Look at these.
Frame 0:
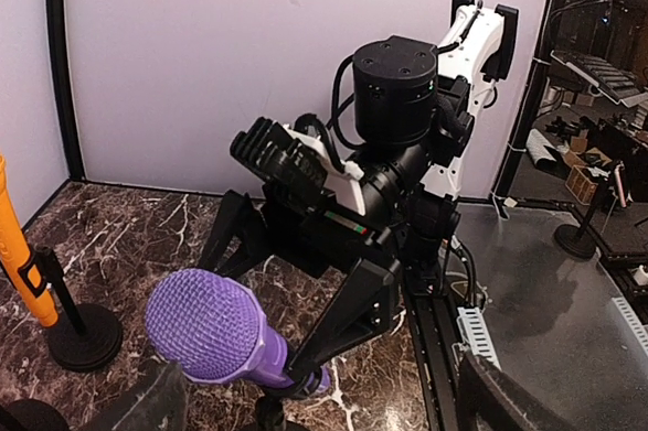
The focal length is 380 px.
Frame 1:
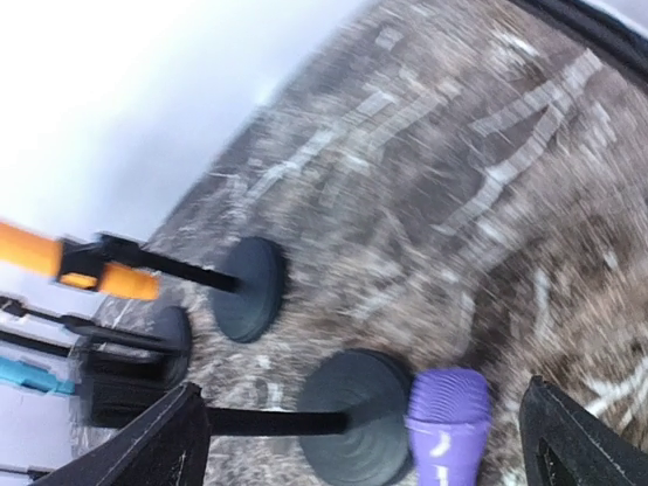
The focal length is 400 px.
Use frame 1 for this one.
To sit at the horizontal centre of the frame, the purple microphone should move left.
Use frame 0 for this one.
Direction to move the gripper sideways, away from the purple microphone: right.
